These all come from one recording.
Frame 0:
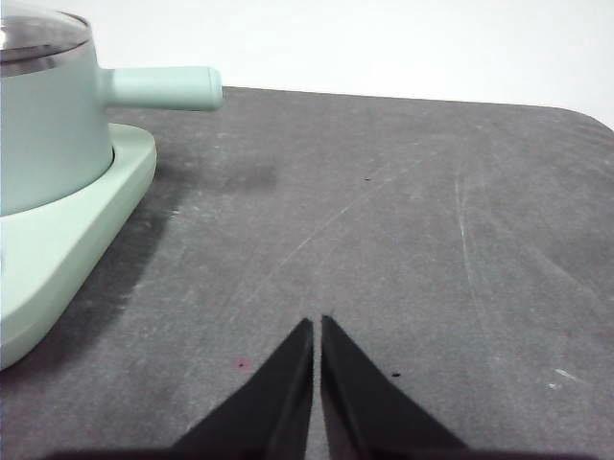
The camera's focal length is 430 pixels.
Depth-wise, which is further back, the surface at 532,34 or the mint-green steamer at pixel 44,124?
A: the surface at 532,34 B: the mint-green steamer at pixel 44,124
A
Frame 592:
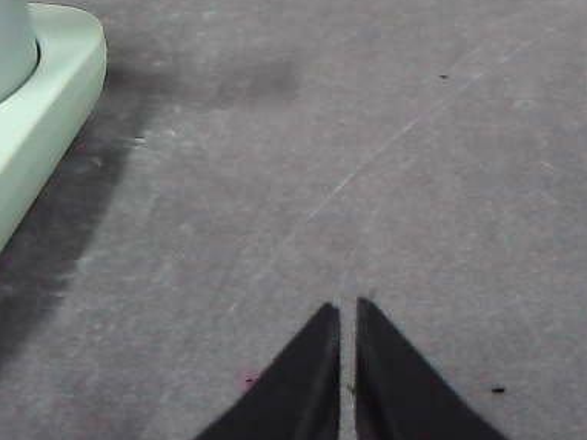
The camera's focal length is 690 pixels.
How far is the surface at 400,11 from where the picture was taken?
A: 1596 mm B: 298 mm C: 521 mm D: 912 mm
C
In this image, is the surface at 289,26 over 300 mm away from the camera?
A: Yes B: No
A
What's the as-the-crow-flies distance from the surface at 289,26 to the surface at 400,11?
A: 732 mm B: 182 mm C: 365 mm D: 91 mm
D
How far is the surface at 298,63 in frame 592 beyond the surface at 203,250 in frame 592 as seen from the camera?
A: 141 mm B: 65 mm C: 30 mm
A
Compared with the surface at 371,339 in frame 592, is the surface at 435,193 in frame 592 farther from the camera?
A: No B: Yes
B
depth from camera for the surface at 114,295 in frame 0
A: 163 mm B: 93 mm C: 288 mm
C
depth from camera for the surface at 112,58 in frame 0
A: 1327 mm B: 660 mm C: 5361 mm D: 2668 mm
B
